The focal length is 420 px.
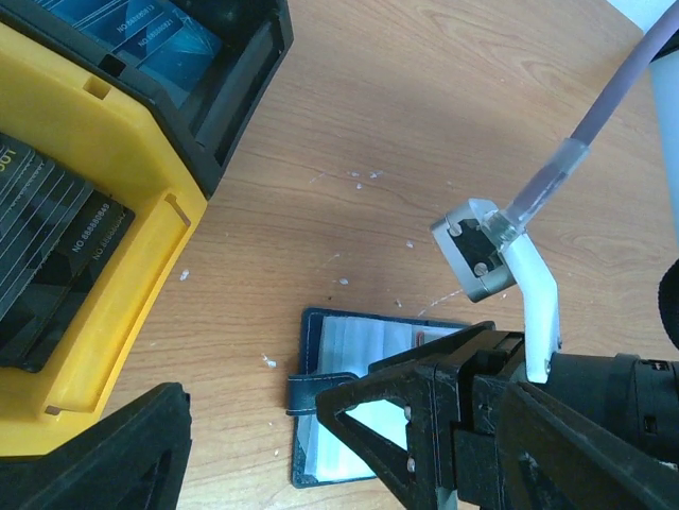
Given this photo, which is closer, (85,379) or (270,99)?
(85,379)

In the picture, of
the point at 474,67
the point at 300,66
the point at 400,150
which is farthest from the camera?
the point at 474,67

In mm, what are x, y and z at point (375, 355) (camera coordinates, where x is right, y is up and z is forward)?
(25, -65, 271)

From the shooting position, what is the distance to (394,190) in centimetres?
31.8

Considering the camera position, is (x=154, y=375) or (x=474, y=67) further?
(x=474, y=67)

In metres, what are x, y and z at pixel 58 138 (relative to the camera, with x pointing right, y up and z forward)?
(-0.114, 0.048, 0.169)

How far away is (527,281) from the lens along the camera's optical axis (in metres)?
0.154

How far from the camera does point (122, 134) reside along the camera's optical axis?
0.153m

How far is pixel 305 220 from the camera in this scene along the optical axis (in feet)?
0.889

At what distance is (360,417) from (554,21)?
1.742 feet

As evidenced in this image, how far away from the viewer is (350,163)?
11.78 inches

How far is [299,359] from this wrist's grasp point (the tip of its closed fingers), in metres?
0.160

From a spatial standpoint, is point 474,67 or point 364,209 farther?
point 474,67

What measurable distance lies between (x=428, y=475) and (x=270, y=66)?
221mm

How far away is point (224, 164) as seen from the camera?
0.209 metres

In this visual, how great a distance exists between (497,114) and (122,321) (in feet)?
1.253

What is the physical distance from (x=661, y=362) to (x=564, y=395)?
0.037 m

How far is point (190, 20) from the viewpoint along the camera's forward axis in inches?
9.53

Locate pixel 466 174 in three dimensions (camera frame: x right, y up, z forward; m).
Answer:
(0.115, 0.072, 0.368)

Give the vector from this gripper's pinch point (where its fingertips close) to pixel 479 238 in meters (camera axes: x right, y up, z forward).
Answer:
(0.056, 0.042, 0.071)

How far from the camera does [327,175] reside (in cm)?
28.6

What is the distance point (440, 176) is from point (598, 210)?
266mm

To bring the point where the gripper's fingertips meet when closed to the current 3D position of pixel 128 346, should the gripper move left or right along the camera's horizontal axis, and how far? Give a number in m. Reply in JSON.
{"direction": "left", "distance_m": 0.089}

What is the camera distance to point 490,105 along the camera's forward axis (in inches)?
15.96

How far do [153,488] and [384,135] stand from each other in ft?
0.941

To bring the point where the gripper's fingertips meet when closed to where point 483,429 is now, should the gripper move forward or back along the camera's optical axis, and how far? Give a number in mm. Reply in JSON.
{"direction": "forward", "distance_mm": 47}

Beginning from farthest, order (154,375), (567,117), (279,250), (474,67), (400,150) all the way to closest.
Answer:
(567,117)
(474,67)
(400,150)
(279,250)
(154,375)
